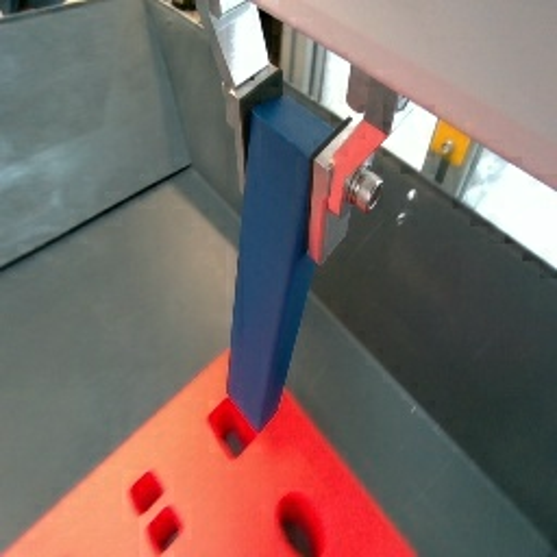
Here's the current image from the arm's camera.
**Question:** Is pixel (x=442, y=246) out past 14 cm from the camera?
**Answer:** Yes

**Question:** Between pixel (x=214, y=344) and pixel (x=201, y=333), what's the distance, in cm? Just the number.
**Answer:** 2

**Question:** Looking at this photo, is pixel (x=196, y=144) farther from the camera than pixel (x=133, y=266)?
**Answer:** Yes

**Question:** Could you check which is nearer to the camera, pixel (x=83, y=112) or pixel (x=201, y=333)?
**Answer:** pixel (x=201, y=333)

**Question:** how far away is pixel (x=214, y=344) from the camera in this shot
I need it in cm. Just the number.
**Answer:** 36

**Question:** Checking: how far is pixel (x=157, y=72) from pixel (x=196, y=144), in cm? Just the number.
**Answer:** 10

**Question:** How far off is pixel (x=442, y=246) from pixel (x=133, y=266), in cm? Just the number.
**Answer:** 34

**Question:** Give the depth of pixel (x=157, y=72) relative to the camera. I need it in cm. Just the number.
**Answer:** 51

